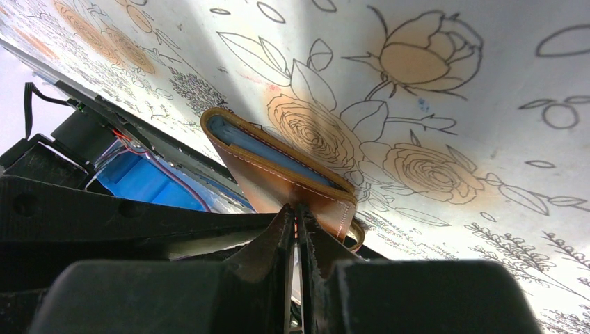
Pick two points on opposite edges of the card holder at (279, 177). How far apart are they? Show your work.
Real size ~ 9.0 cm
Edge pixels: (211, 143), (363, 230)
Apparent size = sqrt((363 - 211)**2 + (230 - 143)**2) = 175 px
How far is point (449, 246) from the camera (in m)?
0.116
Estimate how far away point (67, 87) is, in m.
0.420
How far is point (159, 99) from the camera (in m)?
0.190
